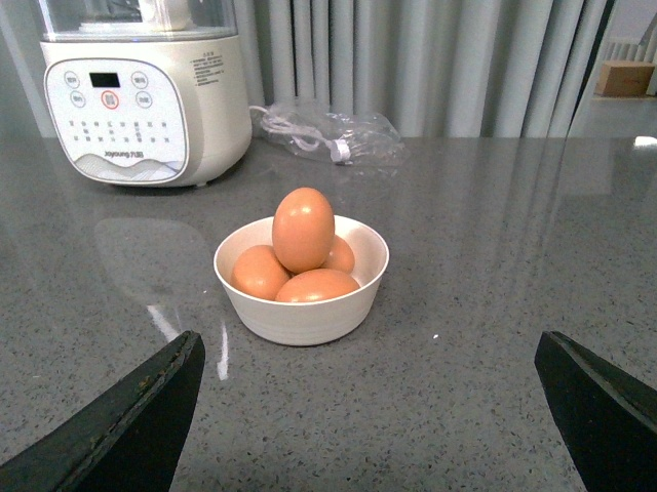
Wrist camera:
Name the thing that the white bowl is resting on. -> A dark grey speckled surface
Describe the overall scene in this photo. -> A white bowl of brown eggs sits on a dark speckled surface, with two dark gripper fingers reaching in from the lower corners. Behind it are a white kitchen appliance with a control panel and a clear plastic bag with a white cord. Pale curtains hang in the background.
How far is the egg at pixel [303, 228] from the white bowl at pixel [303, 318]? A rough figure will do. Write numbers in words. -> two inches
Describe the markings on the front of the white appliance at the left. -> It has a small dark display, several round buttons with one marked in red, and printed lettering below them.
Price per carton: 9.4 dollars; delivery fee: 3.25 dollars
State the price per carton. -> 9.4 dollars
